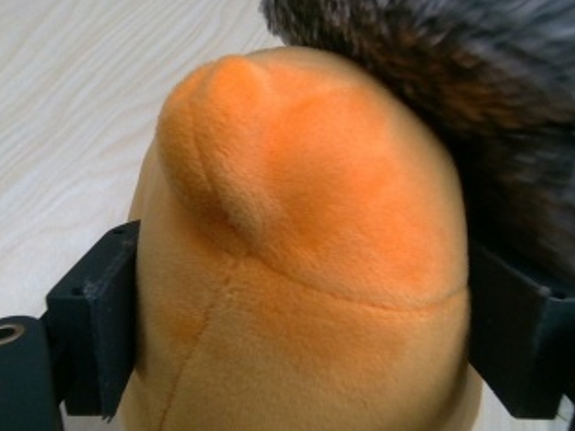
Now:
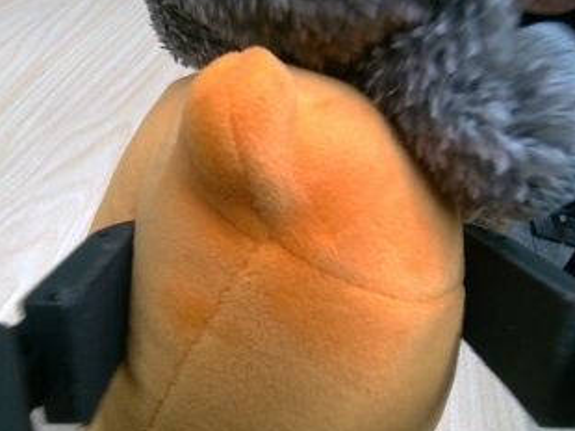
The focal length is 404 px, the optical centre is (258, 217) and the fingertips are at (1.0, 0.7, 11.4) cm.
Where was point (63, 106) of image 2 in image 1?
[119, 79]
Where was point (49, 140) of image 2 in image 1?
[105, 113]
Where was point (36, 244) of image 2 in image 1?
[93, 221]
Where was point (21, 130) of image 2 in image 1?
[77, 99]
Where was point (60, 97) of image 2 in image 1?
[116, 68]
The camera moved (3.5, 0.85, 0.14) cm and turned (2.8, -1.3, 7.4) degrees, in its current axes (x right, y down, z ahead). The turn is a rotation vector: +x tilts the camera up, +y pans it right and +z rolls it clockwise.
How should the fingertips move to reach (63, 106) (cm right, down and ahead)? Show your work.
Match in image 1: (119, 79)
Lens distortion: small
Corrected for the turn = (119, 79) rotated by (-2.8, 1.3, -7.4) degrees = (116, 120)
Disparity in x = 116 - 63 = 53 px
Pixels from centre = 116 - 258 = -142 px
Depth = (focal length * move right - pixels from centre * move ahead) / disparity = (404 * 3.5 - (-142) * 0.14) / 53 = (1414 - (-19.88)) / 53 = 1433.88 / 53 = 27.1 cm
Right of the camera = (x - centre x) * depth / focal length = (63 - 258) * 27.1 / 404 = -13.1 cm
Down from the camera = (y - centre y) * depth / focal length = (106 - 217) * 27.1 / 404 = -7.4 cm
From the fingertips = (right, down, depth) - fingertips = (-13.1, -7.4, 27.1) - (1.0, 0.7, 11.4) = (-14.1, -8.1, 15.7) cm
Between the fingers? no
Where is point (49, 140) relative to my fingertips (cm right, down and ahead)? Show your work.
Match in image 1: (105, 113)
Lens distortion: small
Corrected for the turn = (105, 113) rotated by (-2.8, 1.3, -7.4) degrees = (106, 154)
Disparity in x = 106 - 49 = 57 px
Pixels from centre = 106 - 258 = -152 px
Depth = (focal length * move right - pixels from centre * move ahead) / disparity = (404 * 3.5 - (-152) * 0.14) / 57 = (1414 - (-21.28)) / 57 = 1435.28 / 57 = 25.2 cm
Right of the camera = (x - centre x) * depth / focal length = (49 - 258) * 25.2 / 404 = -13.0 cm
Down from the camera = (y - centre y) * depth / focal length = (140 - 217) * 25.2 / 404 = -4.8 cm
From the fingertips = (right, down, depth) - fingertips = (-13.0, -4.8, 25.2) - (1.0, 0.7, 11.4) = (-14.0, -5.5, 13.8) cm
Between the fingers? no
